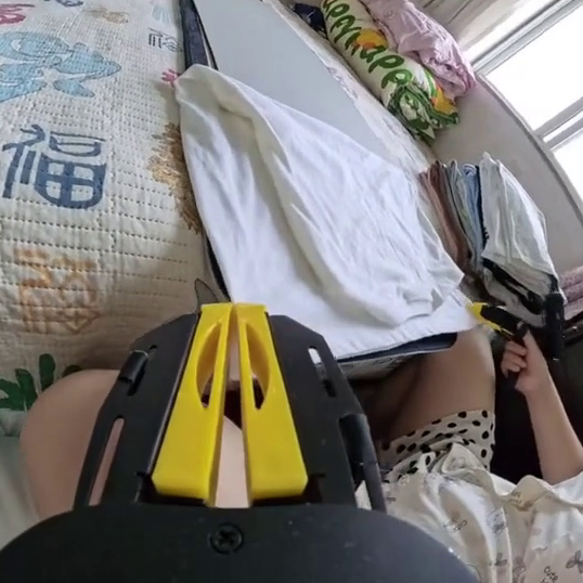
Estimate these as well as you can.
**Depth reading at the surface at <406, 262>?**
66.4 cm.

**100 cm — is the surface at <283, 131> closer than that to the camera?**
Yes.

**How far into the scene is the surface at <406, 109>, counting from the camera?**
194.3 cm.

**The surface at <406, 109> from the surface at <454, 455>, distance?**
217.5 cm.

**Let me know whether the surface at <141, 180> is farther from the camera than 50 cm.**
No.

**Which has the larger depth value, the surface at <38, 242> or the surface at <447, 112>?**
The surface at <447, 112>.

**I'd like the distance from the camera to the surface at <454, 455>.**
65.2 cm.

